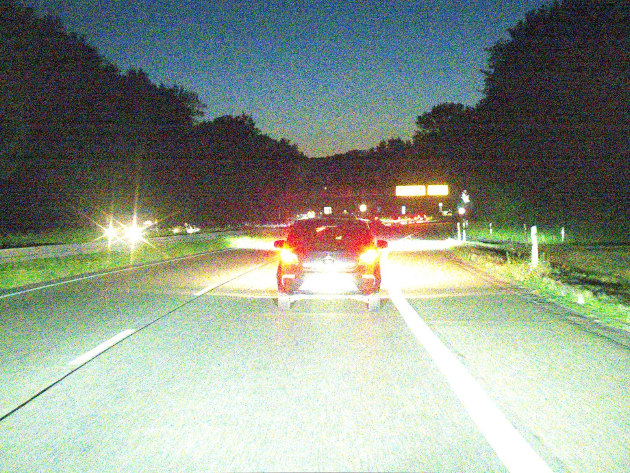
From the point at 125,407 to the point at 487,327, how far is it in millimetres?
9068

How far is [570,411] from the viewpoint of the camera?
1087 cm

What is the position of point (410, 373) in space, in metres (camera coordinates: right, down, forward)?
(0.96, 1.36, 13.46)

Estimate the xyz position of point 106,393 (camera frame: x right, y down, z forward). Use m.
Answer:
(-1.80, 1.34, 11.63)

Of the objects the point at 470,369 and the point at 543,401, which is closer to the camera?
the point at 543,401

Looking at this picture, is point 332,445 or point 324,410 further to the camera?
point 324,410

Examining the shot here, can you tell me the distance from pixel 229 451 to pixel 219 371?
443 centimetres

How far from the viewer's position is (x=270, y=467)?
8.34m

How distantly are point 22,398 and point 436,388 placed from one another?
3.69m

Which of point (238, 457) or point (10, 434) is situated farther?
point (10, 434)

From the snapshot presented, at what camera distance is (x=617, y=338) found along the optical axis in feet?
57.7

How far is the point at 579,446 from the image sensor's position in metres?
9.21

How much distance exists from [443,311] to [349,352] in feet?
22.8

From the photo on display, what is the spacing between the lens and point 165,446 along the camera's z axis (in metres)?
9.19

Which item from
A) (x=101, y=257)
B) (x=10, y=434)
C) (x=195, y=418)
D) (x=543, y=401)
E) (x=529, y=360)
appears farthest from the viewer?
(x=101, y=257)

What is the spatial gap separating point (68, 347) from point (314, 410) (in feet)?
19.0

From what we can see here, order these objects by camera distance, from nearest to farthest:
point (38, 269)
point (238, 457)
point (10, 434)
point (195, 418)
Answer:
point (238, 457)
point (10, 434)
point (195, 418)
point (38, 269)

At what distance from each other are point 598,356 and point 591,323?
498cm

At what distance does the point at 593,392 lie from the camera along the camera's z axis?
39.7ft

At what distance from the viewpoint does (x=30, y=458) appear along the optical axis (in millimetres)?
8608

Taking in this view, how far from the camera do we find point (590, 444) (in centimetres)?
929

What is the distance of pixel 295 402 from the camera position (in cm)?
1128

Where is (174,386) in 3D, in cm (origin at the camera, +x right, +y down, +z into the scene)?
(-127, 136, 1227)
